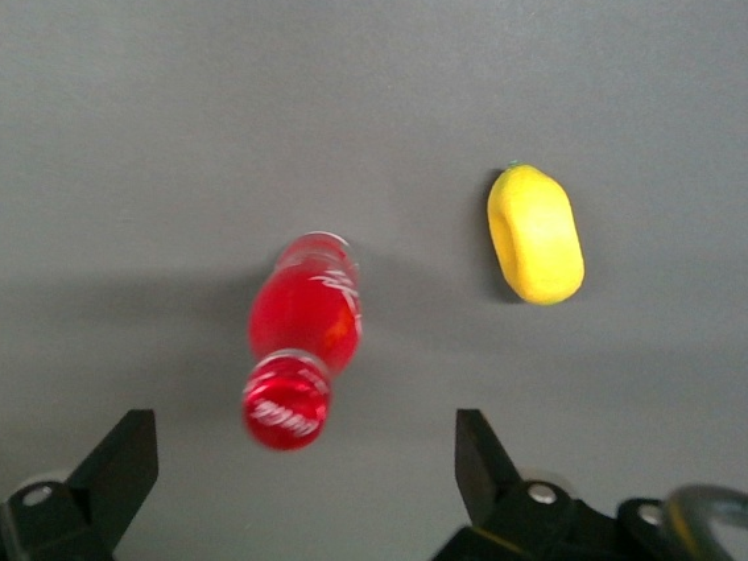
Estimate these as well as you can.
Along its longest axis, the yellow lemon measures 3 inches.
The real width of the yellow lemon is roughly 2 inches.
From where the picture was taken, the yellow lemon is about 11 inches away.
Along the camera's viewing axis, the bottle is 8 inches out.
The actual distance between the yellow lemon at (529, 210) and the bottle at (306, 306) is close to 6 inches.
